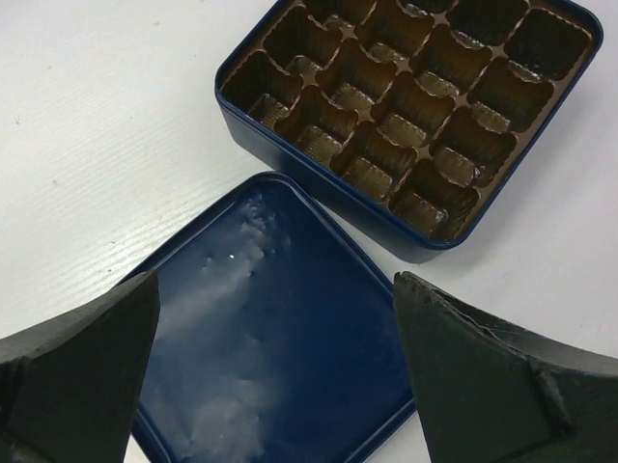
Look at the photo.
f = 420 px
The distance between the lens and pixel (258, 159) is 30.9 cm.
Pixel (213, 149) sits 31.1 cm from the camera.
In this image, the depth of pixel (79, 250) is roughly 29.4 cm.
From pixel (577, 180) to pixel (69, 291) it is 36.9 cm.
